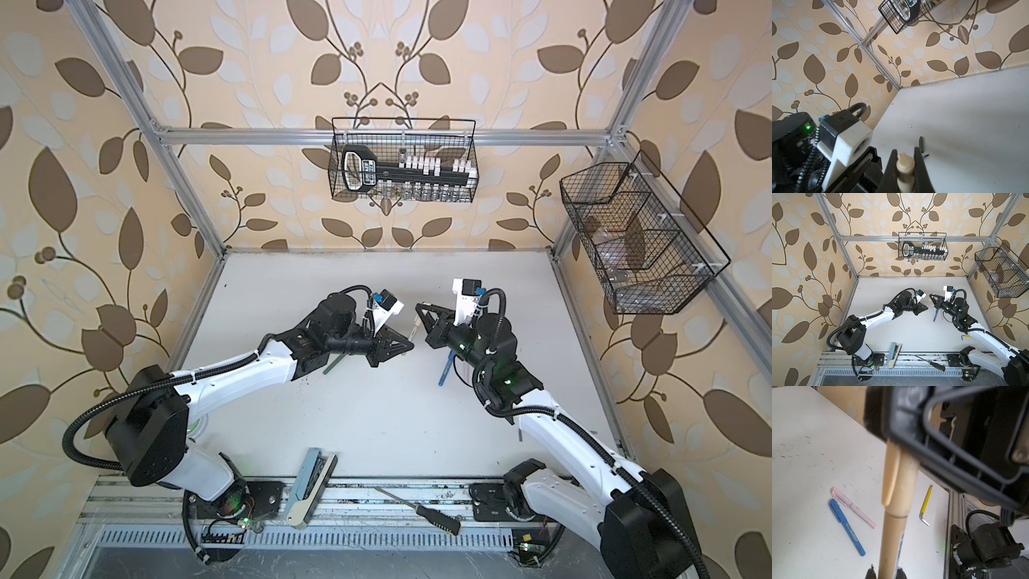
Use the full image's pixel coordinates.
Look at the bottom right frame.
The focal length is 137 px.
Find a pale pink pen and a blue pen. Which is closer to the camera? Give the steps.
Pale pink pen: pixel (853, 508), depth: about 33.0 cm
Blue pen: pixel (847, 526), depth: about 29.7 cm
Compare the depths: 29.7 < 33.0
Answer: blue pen
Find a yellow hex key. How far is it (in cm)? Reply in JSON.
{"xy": [925, 503], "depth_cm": 46.4}
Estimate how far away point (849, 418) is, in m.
0.54
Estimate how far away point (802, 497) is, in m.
0.30
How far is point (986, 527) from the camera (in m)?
0.32
